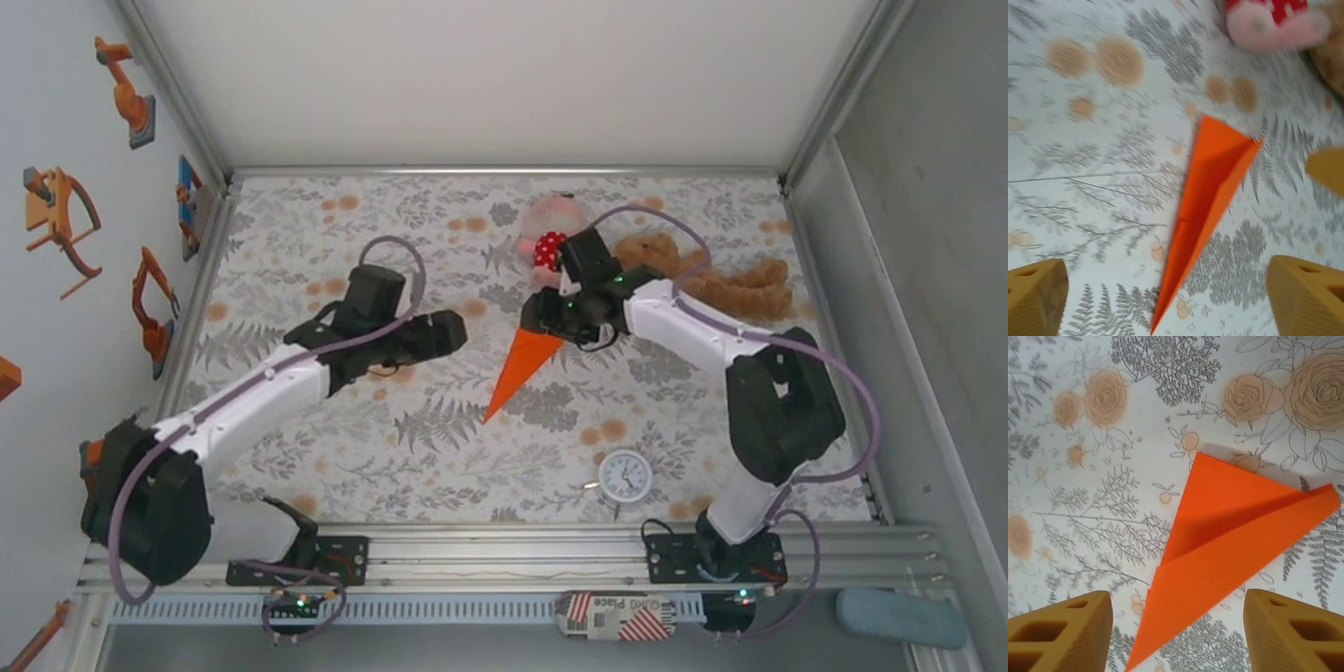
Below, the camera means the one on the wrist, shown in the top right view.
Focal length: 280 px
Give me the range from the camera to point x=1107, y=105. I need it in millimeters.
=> around 217 millimetres
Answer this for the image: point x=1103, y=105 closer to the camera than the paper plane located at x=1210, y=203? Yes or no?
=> yes
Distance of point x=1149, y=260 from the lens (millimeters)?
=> around 229 millimetres
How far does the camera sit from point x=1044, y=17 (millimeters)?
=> around 194 millimetres
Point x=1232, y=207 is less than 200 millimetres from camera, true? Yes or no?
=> no
